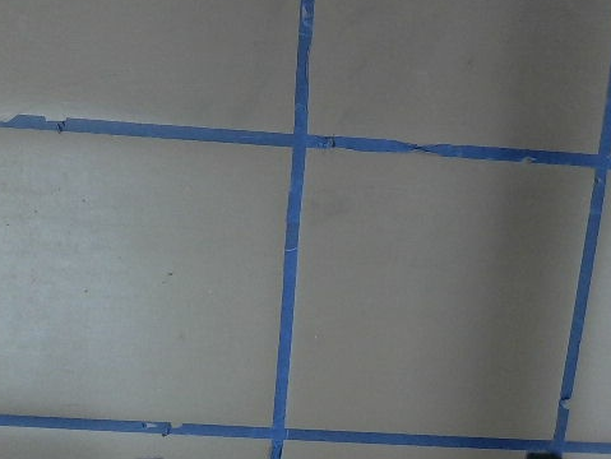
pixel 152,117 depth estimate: 18 in
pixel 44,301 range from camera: 18 in
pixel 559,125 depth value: 18 in
